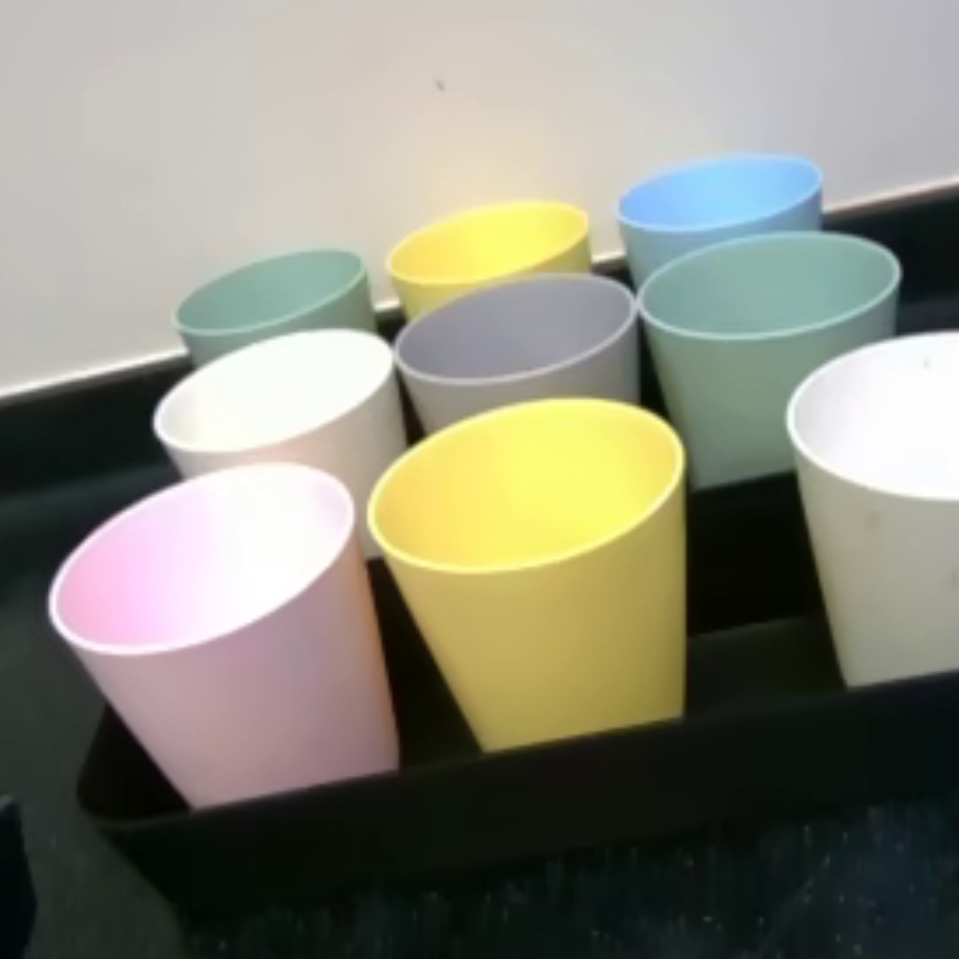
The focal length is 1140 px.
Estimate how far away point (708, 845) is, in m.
0.281
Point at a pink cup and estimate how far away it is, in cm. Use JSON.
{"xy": [236, 628], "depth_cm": 24.6}
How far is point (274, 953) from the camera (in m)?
0.281
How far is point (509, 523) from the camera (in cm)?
31.1
